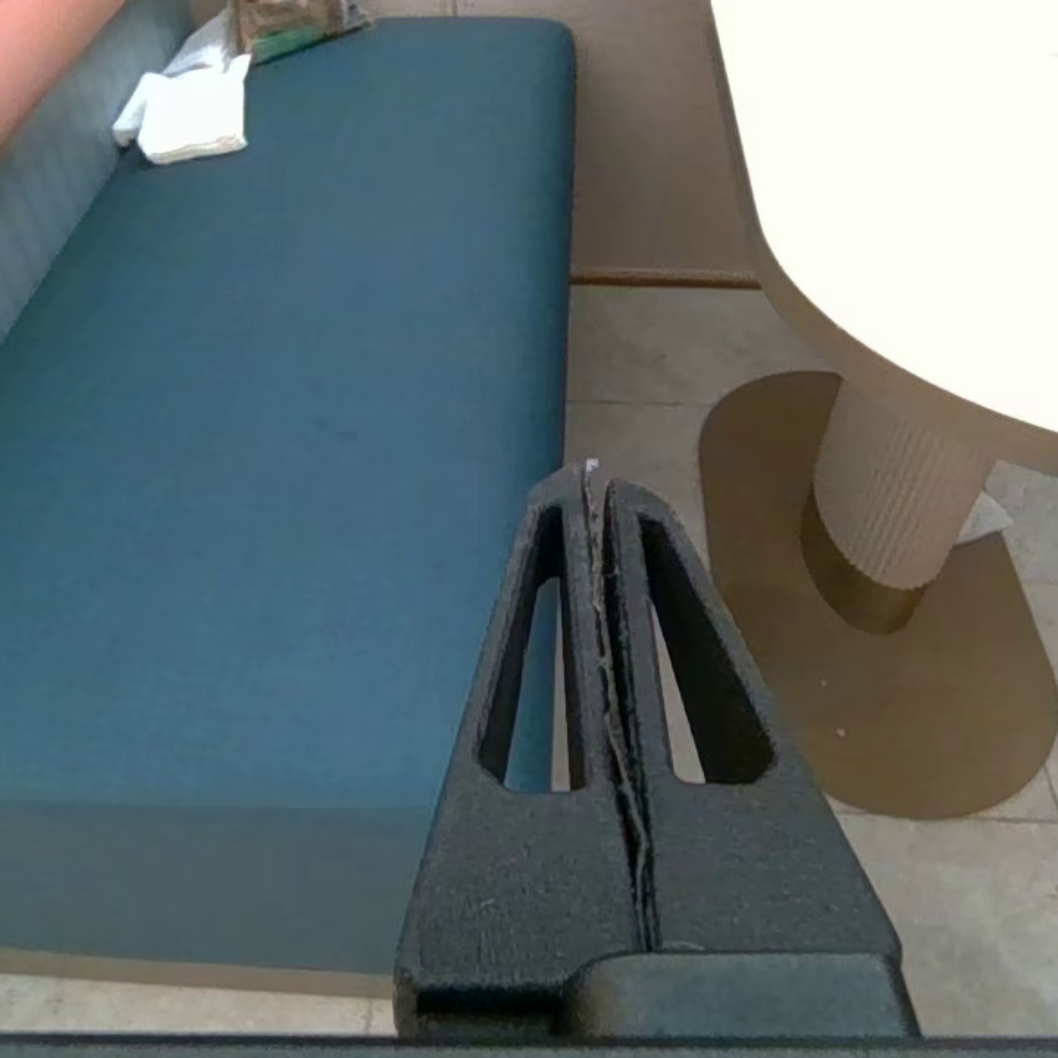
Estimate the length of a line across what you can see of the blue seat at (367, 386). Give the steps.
True span ~ 113.8 cm
Edge pixels: (3, 947), (572, 73)
Span in the image = sqrt((572 - 3)**2 + (947 - 73)**2) = 1043 px
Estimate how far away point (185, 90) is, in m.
1.172
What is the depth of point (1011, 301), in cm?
39.6
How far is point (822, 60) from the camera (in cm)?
55.2
